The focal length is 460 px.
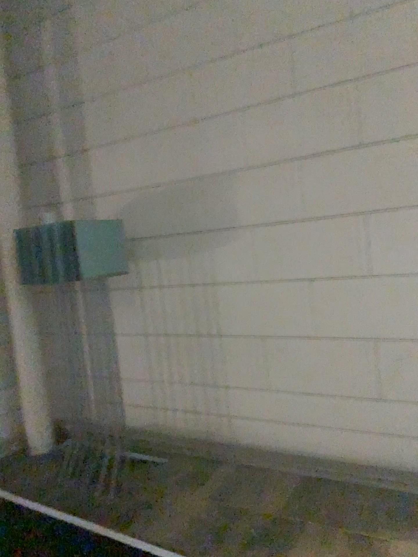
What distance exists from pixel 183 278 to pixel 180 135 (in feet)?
3.56

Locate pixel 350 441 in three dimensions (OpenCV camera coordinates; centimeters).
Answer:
(94, 112, 306)

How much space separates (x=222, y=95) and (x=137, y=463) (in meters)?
2.69

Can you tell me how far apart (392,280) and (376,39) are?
1.43m

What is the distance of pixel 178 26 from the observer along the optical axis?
11.0ft

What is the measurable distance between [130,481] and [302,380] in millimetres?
1346

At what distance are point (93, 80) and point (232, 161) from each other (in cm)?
147

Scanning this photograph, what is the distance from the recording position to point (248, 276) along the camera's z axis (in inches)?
131

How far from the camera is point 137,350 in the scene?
3.90 meters

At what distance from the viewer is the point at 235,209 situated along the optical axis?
3307 millimetres

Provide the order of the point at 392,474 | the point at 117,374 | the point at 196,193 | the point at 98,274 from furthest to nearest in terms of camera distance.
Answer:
the point at 117,374 → the point at 196,193 → the point at 98,274 → the point at 392,474

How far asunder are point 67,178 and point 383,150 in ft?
8.64

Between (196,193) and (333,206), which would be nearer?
(333,206)

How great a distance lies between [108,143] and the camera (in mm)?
3809

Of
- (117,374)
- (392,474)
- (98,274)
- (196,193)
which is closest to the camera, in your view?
(392,474)

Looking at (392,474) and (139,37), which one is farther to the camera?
(139,37)

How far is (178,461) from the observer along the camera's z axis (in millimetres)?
3338

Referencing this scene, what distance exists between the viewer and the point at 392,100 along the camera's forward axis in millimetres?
2715

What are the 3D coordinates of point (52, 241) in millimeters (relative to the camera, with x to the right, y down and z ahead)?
(-1036, -205, 3080)

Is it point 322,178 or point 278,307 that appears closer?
point 322,178

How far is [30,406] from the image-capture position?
12.4ft

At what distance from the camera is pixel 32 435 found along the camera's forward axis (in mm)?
3771

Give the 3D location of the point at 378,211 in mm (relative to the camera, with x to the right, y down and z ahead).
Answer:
(1040, -374, 2822)
